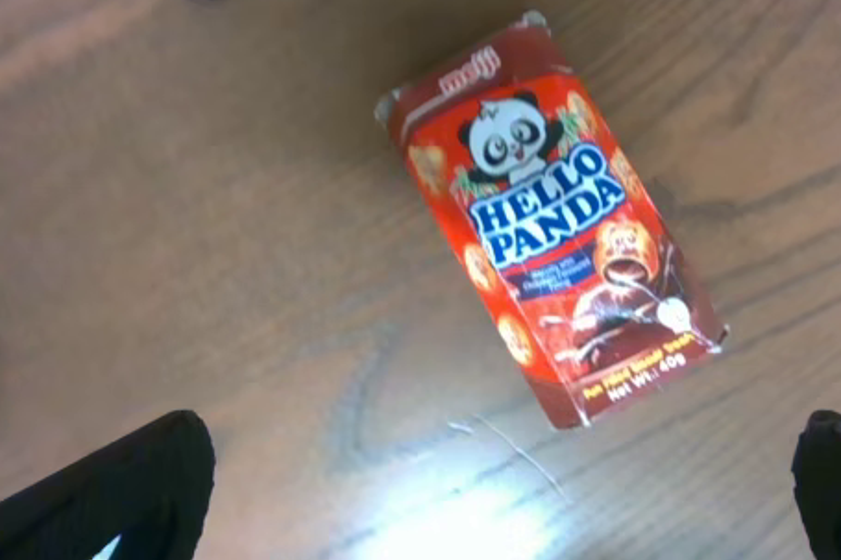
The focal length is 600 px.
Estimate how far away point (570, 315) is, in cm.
21.6
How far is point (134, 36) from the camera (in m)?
0.269
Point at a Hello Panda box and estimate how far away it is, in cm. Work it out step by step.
Pixel: (566, 250)
Endpoints: (455, 59), (648, 392)
Size in the image = sqrt((648 - 455)^2 + (392 - 59)^2) = 385 px
Real size ≈ 13.9 cm
Distance from the camera = focal length * real size / size in the image = 600 * 13.9 / 385 = 21.7 cm
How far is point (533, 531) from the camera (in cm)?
25.1
